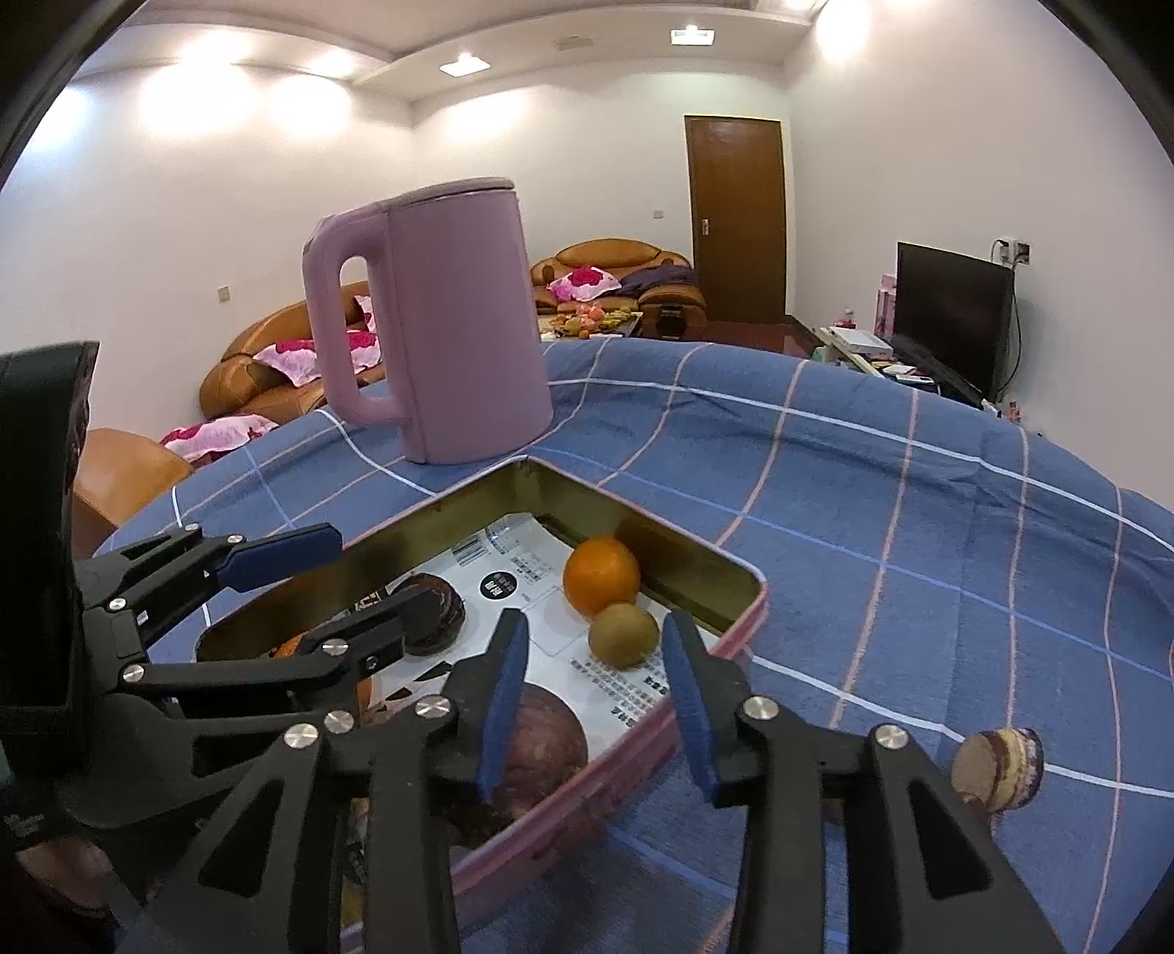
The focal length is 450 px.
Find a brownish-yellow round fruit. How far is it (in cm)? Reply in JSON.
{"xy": [625, 634], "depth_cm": 16.6}
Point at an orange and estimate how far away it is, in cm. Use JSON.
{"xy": [601, 574], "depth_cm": 18.7}
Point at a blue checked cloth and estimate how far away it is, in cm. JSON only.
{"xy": [960, 577], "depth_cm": 18.8}
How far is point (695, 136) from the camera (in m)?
2.96
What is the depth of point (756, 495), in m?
0.27
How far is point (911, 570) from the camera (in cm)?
20.0
